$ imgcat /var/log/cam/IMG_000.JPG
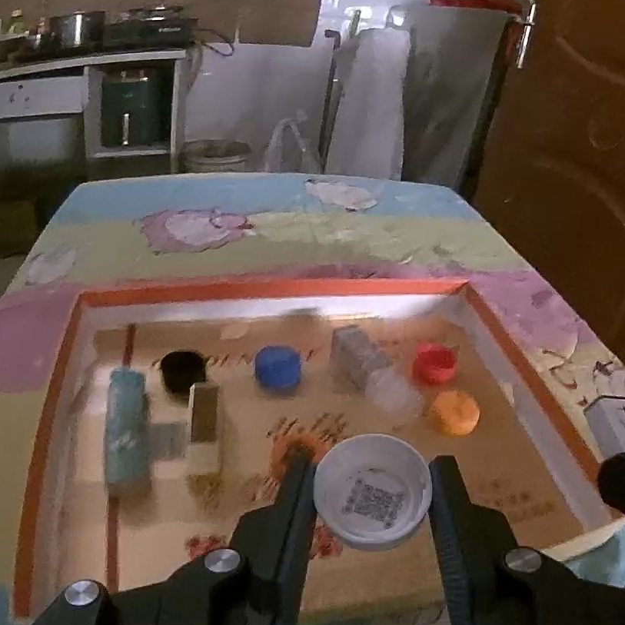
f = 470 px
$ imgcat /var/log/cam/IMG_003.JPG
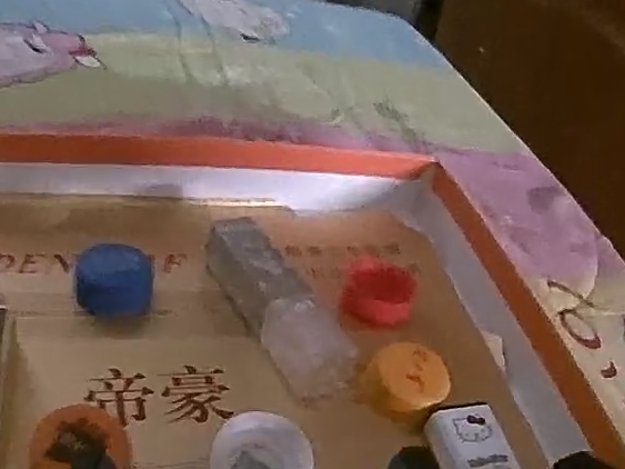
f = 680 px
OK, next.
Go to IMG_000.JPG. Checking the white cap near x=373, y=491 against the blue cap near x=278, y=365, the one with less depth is the white cap.
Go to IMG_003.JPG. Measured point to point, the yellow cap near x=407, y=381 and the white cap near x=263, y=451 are 6.1 cm apart.
